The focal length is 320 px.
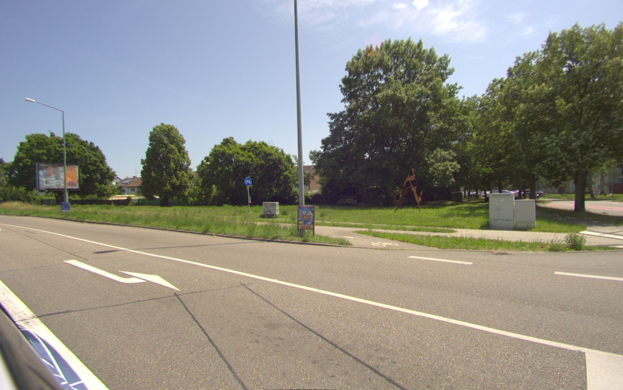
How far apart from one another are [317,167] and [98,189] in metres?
51.0

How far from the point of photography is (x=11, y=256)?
9052 mm

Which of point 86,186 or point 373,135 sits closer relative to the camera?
point 373,135

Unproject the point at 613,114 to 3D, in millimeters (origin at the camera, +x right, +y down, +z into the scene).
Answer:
(16681, -4169, 17629)

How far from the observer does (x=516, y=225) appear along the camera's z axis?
49.7 feet

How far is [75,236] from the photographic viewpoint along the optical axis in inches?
558

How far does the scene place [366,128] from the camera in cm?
3798

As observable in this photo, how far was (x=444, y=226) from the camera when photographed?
16508 millimetres

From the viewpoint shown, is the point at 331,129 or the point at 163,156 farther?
the point at 163,156

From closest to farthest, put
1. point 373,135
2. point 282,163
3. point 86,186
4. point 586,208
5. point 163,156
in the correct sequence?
point 586,208
point 373,135
point 282,163
point 163,156
point 86,186

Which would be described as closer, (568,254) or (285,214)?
(568,254)

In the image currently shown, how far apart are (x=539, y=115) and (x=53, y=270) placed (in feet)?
88.5

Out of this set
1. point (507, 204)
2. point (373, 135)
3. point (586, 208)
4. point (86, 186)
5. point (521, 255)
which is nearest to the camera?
point (521, 255)

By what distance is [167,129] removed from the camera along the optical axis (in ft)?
192

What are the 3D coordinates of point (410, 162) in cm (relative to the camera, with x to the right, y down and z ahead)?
(1310, -390, 4095)

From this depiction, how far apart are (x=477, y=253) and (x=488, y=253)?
10.4 inches

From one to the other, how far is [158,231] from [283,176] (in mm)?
33207

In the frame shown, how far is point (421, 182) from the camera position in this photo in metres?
46.6

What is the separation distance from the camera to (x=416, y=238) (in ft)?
38.6

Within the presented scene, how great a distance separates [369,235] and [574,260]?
21.5 feet

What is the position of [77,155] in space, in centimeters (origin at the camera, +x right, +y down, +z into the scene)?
(-4563, -737, 6456)

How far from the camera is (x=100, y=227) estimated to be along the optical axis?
1927cm

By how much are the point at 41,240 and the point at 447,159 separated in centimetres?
3552
